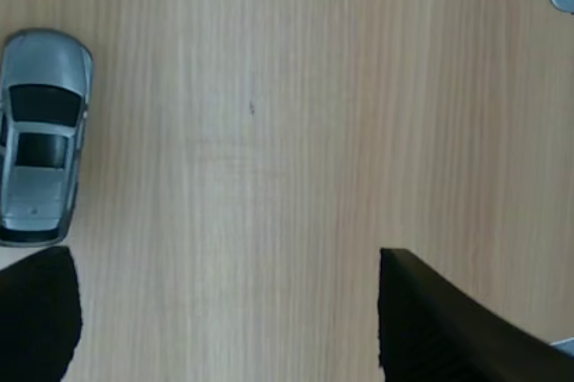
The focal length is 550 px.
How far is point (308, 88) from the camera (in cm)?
22.2
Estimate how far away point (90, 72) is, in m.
0.170
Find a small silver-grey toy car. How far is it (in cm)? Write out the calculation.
Location: (30, 186)
Edge pixels: (21, 245), (53, 30)
Apparent size = √((53 - 21)² + (245 - 30)²) = 217 px
Physical size ≈ 6.5 cm
Distance from the camera = focal length × physical size / apparent size = 550 × 6.5 / 217 = 16.5 cm
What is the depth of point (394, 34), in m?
0.240
